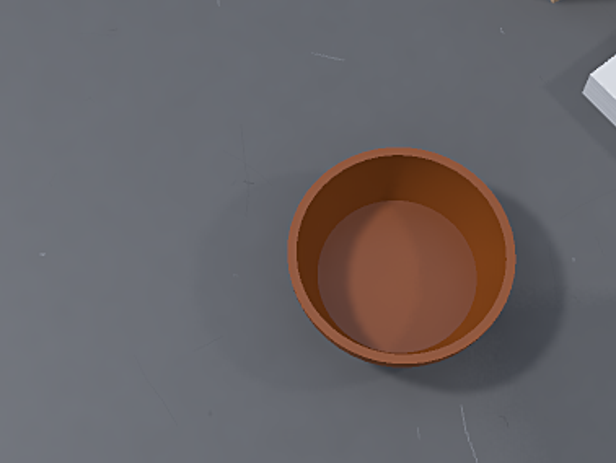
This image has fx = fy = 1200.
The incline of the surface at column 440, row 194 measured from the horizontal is 69 deg.
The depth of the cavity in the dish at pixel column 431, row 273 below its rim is 1.2 inches.
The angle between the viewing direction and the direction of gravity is 20 deg.
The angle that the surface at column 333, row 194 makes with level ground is 77 deg.
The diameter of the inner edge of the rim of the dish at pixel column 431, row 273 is 3.4 inches.
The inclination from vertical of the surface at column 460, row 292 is 90 deg.
